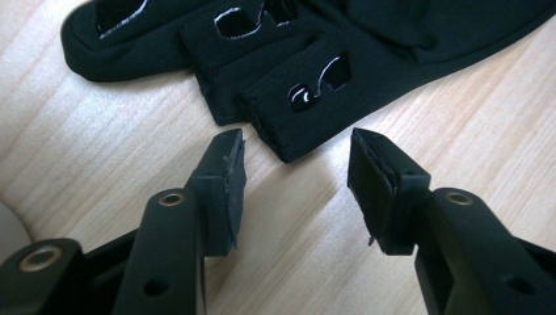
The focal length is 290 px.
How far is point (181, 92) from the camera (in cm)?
10.8
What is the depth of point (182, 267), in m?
0.052
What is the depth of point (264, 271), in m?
0.109
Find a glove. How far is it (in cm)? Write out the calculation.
Location: (122, 43)
Endpoints: (62, 40), (180, 40)
Apparent span = 180 - 62 = 118 px
Physical span: about 3.9 cm
Depth = focal length * physical span / apparent span = 290 * 3.9 / 118 = 9.6 cm
